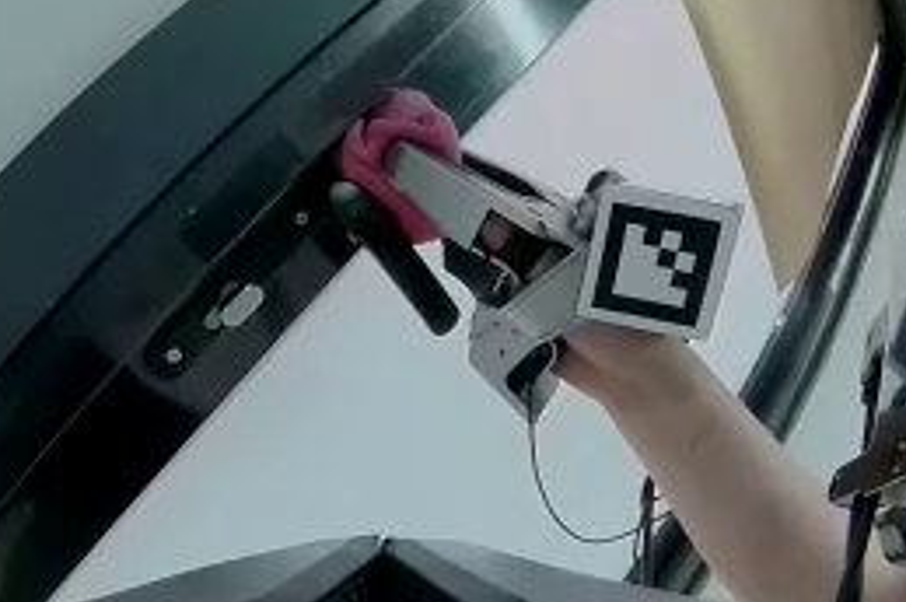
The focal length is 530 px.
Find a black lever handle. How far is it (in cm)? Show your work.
Location: (372, 225)
Endpoints: (336, 184), (453, 324)
Size in the image = sqrt((453 - 336)^2 + (324 - 184)^2) = 182 px
Physical size ≈ 11.8 cm
Distance from the camera = focal length * physical size / size in the image = 530 * 11.8 / 182 = 34.4 cm
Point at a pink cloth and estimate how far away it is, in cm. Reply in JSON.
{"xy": [404, 120], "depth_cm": 30.5}
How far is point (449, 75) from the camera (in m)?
0.348
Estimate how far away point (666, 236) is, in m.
0.221
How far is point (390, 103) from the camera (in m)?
0.315
